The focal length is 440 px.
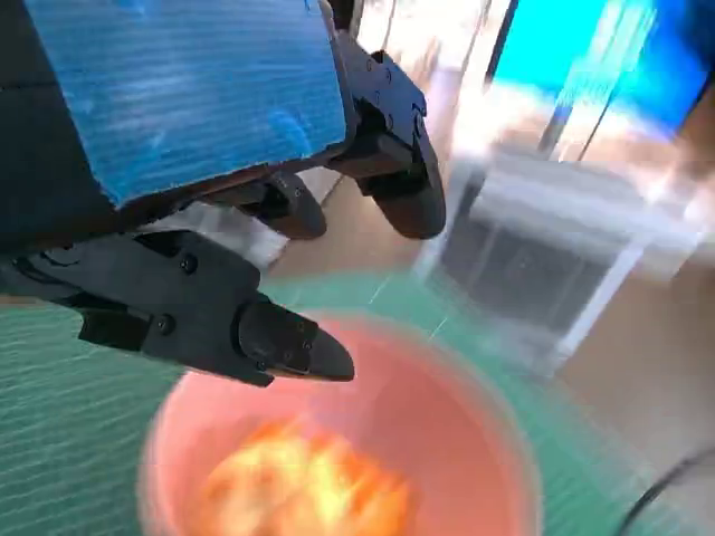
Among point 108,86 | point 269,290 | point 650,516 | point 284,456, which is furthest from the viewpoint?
point 269,290

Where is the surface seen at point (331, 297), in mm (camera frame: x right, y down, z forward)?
(-29, 31, 507)

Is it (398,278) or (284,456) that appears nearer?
(284,456)

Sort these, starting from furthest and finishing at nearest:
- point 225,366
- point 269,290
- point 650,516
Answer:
point 269,290 → point 650,516 → point 225,366

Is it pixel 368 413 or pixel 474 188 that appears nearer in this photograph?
pixel 368 413

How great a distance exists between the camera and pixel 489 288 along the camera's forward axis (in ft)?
3.92

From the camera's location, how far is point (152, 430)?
1.039 ft

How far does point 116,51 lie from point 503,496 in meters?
0.26

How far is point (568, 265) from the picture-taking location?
113.2 centimetres

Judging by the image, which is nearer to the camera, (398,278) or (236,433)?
(236,433)

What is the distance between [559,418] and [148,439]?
0.37m

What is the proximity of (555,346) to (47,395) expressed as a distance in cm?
124.4

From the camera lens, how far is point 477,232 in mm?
1098

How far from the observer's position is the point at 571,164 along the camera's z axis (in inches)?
41.66

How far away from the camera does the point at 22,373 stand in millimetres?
330

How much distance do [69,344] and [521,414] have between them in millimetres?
411

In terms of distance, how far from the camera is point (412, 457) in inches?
11.76

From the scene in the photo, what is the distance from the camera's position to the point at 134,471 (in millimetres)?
289

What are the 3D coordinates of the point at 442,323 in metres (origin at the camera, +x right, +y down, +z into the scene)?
(0.102, 0.062, 0.515)

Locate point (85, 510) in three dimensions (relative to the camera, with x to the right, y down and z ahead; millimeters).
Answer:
(-163, 145, 261)

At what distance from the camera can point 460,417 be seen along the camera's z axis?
0.29 m

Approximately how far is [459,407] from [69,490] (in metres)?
0.25

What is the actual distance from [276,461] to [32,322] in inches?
10.74
